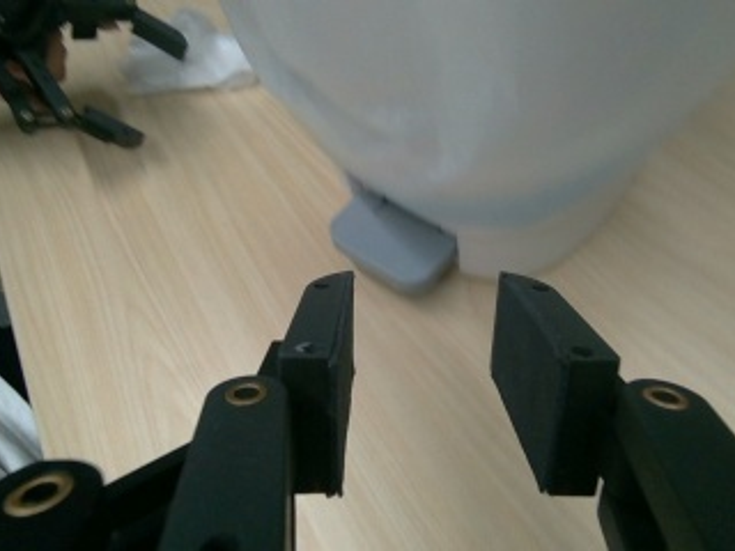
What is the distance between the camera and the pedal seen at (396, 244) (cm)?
26.8
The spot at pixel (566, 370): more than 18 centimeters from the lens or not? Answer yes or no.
No
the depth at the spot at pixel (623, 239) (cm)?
28.1
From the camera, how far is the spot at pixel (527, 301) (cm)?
9.1
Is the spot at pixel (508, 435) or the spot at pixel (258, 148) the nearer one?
spot at pixel (508, 435)
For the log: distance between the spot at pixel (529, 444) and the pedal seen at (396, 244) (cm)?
18.8
